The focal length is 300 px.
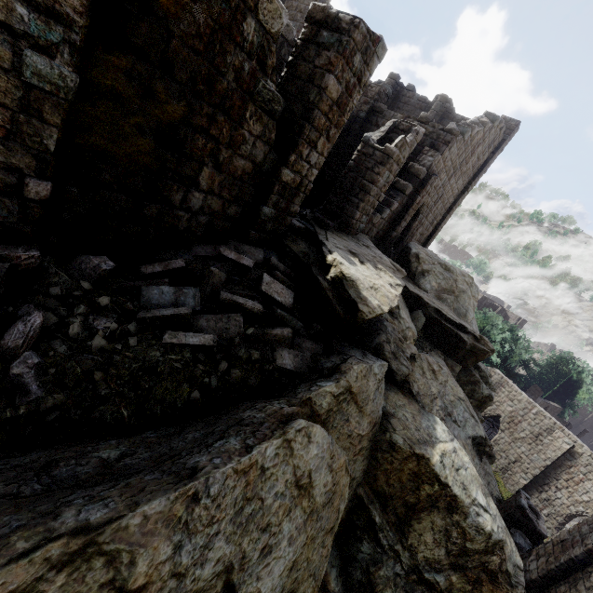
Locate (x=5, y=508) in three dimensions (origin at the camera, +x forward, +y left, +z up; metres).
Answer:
(2.22, 2.17, -1.58)

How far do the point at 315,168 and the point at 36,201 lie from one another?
5668 mm

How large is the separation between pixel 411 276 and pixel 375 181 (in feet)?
21.9

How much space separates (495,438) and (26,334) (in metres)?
33.4

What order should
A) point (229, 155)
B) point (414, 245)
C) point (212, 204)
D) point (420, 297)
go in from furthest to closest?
point (414, 245), point (420, 297), point (212, 204), point (229, 155)

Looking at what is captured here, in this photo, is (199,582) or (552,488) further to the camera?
(552,488)

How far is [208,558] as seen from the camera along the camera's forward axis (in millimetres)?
2783

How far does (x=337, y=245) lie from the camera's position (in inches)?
363

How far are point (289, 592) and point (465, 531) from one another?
4236mm

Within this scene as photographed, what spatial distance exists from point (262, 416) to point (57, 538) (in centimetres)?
219

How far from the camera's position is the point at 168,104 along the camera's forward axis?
14.8 feet

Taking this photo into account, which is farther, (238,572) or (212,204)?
(212,204)

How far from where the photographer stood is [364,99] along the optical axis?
15808 mm

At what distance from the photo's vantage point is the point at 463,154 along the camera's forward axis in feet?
55.0

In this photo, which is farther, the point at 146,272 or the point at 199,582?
the point at 146,272

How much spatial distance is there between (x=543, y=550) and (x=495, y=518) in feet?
21.2

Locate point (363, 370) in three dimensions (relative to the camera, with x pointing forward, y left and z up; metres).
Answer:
(6.00, -1.35, -1.50)

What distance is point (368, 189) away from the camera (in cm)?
1042

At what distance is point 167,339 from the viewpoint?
4506 millimetres

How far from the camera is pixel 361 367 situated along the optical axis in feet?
19.6

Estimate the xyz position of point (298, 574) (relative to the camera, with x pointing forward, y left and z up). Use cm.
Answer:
(396, -2, -370)

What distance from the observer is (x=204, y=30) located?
14.0 ft

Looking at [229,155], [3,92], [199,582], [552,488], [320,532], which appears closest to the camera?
[199,582]
